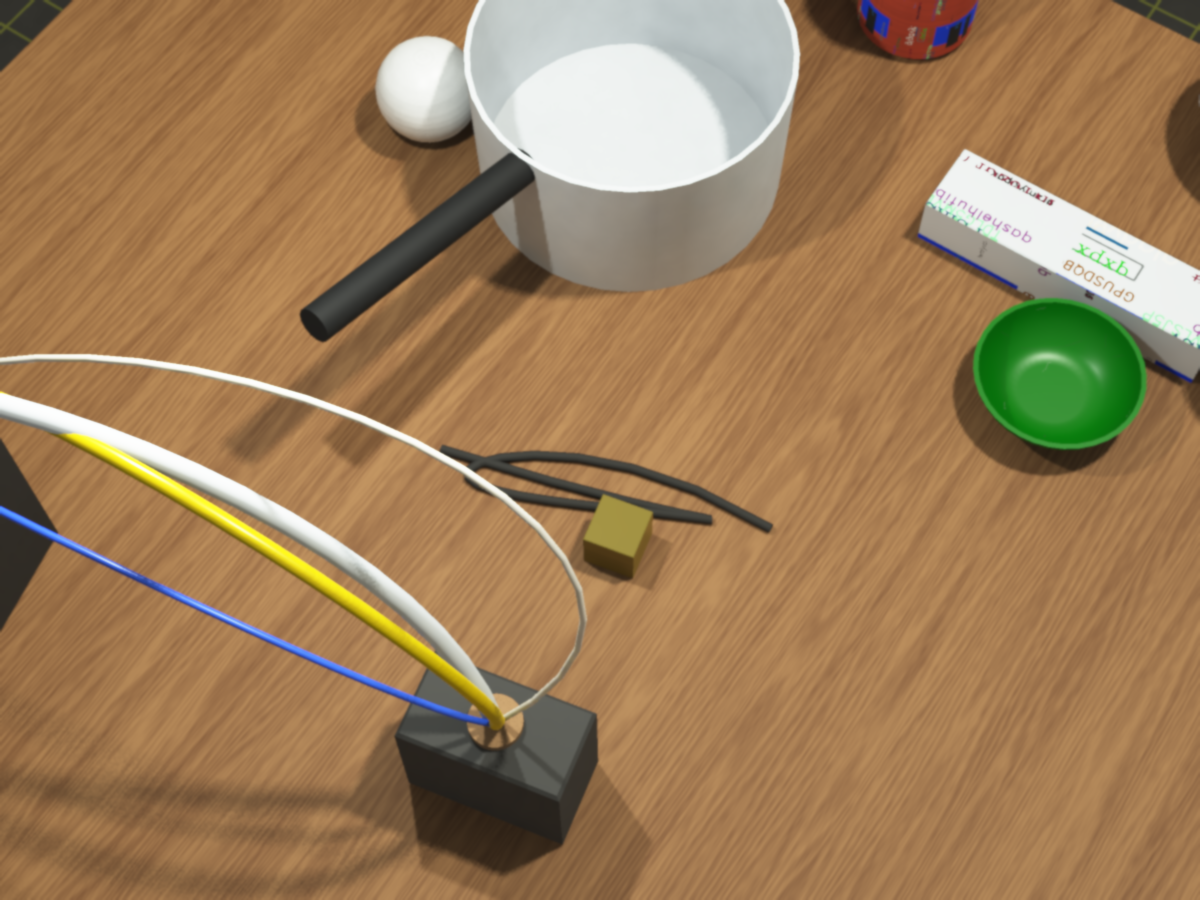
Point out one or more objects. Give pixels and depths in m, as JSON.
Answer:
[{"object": "ball", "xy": [424, 89], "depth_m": 1.234}]

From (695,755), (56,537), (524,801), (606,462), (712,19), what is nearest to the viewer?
(56,537)

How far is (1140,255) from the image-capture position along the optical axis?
1200mm

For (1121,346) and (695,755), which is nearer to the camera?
(695,755)

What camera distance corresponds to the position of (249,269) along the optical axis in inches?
49.04

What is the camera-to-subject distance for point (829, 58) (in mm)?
1317

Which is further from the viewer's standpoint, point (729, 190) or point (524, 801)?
point (729, 190)

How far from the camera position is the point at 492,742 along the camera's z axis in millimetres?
1011

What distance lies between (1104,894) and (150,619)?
1.821ft

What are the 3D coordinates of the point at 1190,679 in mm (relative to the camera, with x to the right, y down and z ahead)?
(335, 130, 1118)

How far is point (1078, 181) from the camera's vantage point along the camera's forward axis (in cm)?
127.1

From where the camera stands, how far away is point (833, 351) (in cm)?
121.6

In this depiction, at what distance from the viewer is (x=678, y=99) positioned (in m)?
1.298

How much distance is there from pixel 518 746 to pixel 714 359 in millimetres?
309

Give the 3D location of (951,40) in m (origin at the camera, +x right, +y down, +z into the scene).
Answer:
(0.232, -0.270, 1.300)

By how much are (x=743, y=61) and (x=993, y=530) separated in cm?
35.1

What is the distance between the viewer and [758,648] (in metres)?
1.128

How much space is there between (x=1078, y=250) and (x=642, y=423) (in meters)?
0.286
